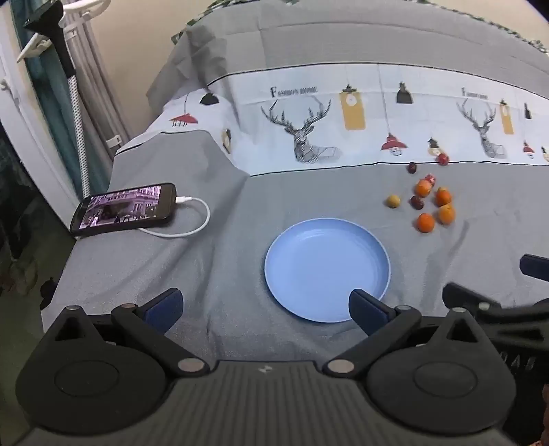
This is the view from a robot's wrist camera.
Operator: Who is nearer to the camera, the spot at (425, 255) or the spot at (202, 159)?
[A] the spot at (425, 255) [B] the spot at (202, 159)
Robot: [A] the spot at (425, 255)
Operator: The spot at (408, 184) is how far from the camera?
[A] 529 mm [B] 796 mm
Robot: [A] 529 mm
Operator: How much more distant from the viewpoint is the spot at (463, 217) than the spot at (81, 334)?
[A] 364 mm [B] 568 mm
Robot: [A] 364 mm
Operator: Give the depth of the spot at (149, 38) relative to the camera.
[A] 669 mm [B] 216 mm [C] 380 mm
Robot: [A] 669 mm
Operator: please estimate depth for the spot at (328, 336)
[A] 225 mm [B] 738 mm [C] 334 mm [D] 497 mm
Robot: [C] 334 mm
